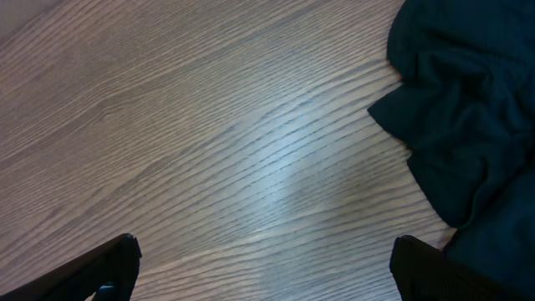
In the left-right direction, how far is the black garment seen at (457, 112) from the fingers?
Something like 17.4 centimeters right.
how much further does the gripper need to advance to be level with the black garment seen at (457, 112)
Still 16.5 centimeters.
